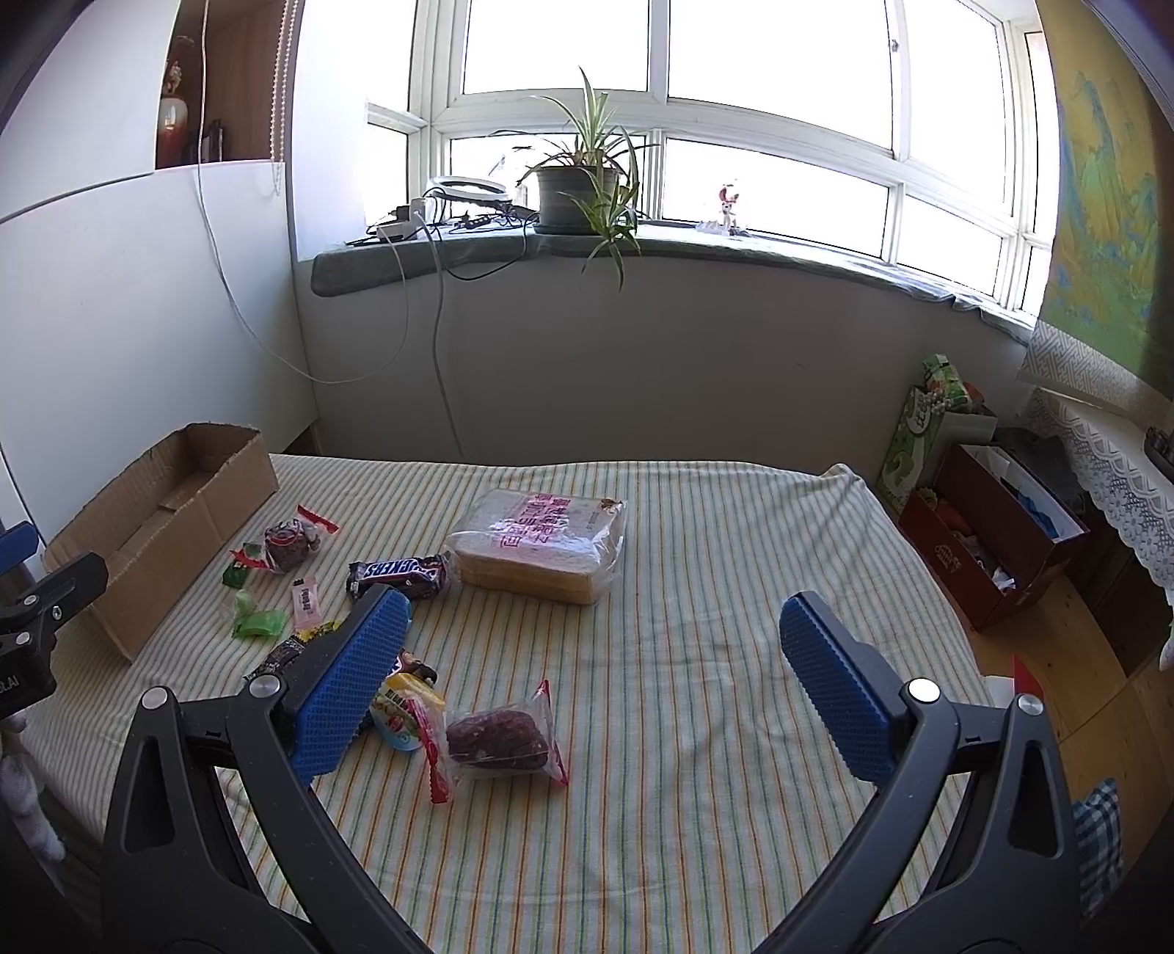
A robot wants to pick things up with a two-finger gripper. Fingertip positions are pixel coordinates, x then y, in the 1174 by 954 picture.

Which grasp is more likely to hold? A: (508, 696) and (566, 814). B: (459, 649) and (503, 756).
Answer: A

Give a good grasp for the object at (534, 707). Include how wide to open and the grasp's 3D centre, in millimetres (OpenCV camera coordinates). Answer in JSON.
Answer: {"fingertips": [[441, 754], [571, 734]], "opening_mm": 67, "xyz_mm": [-42, 140, 190]}

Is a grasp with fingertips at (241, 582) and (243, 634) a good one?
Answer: No

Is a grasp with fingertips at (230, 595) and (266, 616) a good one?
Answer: Yes

